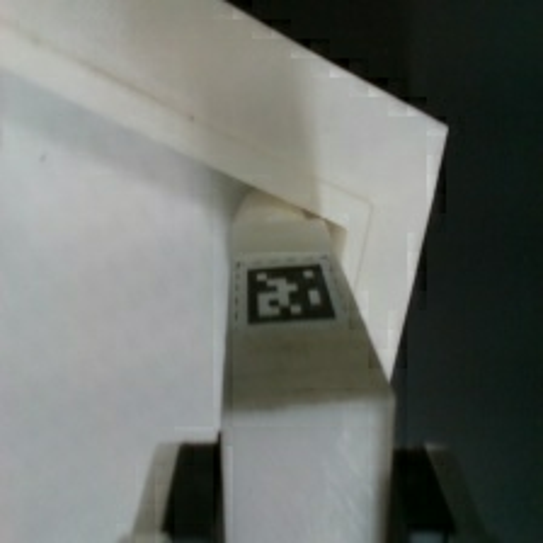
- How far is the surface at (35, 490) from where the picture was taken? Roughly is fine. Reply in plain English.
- The camera is 16 cm from the surface at (35, 490).
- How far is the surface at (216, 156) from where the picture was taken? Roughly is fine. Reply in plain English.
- The camera is 12 cm from the surface at (216, 156).
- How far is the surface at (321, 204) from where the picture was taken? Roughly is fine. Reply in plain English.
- The camera is 12 cm from the surface at (321, 204).
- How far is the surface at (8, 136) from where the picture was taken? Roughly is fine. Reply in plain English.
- The camera is 13 cm from the surface at (8, 136).
